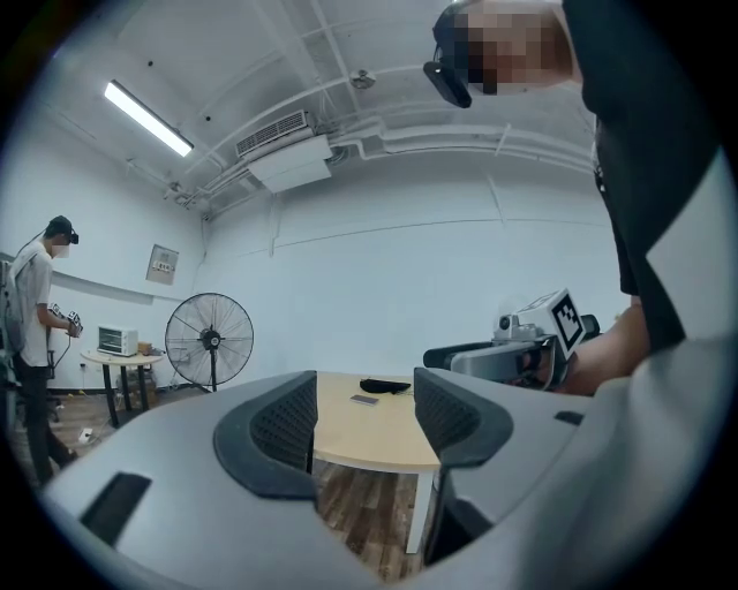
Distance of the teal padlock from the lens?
I don't see a teal padlock.

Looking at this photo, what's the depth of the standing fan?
1.13 metres

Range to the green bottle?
No green bottle in view, so I can't say.

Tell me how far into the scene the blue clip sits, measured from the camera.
I don't see a blue clip.

